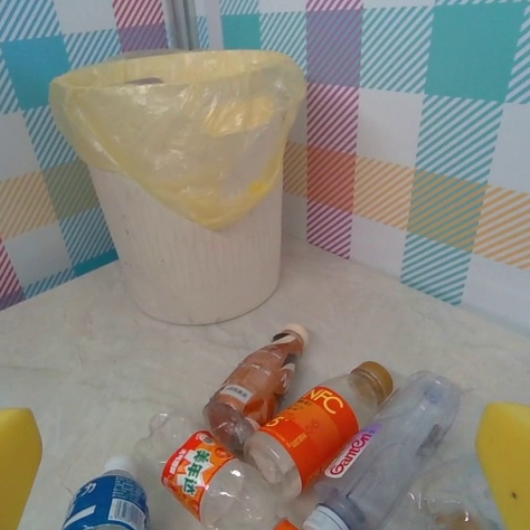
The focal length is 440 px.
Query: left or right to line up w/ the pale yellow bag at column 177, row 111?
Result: Left.
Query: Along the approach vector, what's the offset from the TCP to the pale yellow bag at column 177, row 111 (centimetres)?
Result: 34.8 centimetres.
